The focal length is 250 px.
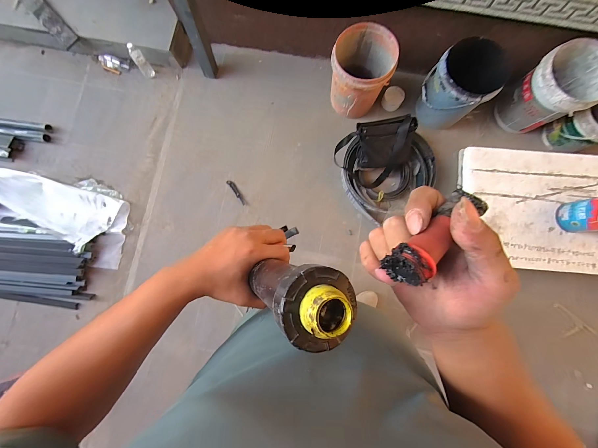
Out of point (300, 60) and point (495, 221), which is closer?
point (495, 221)

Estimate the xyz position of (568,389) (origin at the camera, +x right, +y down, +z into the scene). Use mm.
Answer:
(1368, 842, 1274)

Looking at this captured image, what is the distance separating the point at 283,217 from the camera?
143.4 centimetres

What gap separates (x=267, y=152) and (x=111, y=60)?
112.6 centimetres

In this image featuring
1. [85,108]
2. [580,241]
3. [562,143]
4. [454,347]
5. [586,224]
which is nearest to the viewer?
[454,347]

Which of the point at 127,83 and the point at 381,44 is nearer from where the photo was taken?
the point at 381,44

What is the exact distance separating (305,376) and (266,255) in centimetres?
15.3

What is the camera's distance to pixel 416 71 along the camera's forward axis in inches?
55.68

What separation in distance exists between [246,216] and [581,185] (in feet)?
5.488

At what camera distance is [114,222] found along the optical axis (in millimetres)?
1441

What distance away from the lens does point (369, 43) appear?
1250 mm

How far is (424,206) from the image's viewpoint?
0.582 ft

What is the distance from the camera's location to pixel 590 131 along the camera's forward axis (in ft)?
3.828

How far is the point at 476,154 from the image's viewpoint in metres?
1.238

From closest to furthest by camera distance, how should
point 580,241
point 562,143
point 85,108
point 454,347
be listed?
point 454,347 < point 580,241 < point 562,143 < point 85,108

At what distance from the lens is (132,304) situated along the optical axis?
290 millimetres

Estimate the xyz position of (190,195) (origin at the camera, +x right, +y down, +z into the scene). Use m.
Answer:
(-0.621, -0.165, 1.443)

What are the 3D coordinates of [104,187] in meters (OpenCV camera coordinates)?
(-1.157, -0.220, 1.495)

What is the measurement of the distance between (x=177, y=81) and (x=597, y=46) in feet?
6.893

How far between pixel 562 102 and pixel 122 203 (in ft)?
7.340

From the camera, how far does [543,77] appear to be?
1118 millimetres

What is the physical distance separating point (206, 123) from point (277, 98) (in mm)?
452
